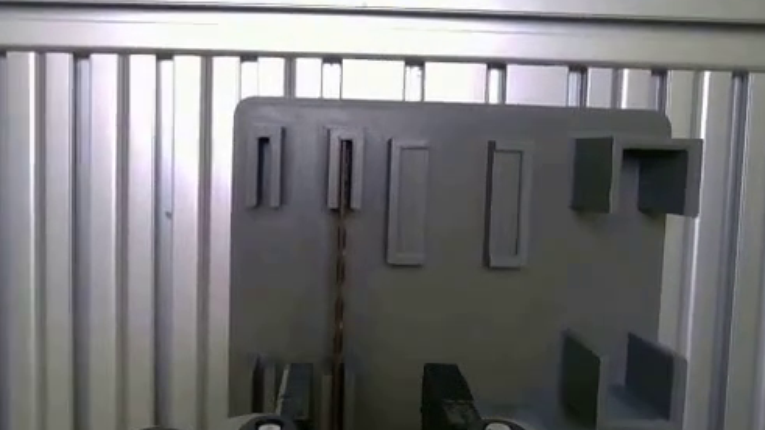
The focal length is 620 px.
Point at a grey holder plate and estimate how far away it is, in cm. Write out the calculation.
Location: (493, 250)
Edges: (230, 317), (655, 330)
Apparent size = √((655 − 230)² + (330 − 317)²) = 425 px
Real size ≈ 20.5 cm
Distance from the camera = focal length × real size ÷ apparent size = 620 × 20.5 ÷ 425 = 29.9 cm
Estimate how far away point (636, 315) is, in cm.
29.5
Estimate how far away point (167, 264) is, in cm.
29.9
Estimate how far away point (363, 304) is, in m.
0.292
